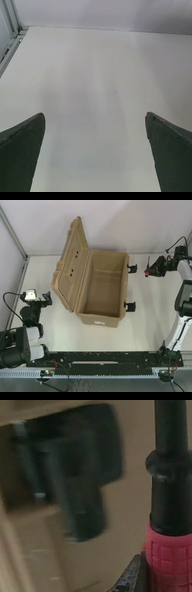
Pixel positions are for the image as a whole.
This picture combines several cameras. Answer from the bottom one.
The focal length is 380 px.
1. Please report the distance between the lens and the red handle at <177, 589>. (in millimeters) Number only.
126
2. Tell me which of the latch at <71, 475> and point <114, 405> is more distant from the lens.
point <114, 405>
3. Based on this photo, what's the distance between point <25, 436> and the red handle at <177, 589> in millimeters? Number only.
127
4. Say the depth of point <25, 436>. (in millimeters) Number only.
217
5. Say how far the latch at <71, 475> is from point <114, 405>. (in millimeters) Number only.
83
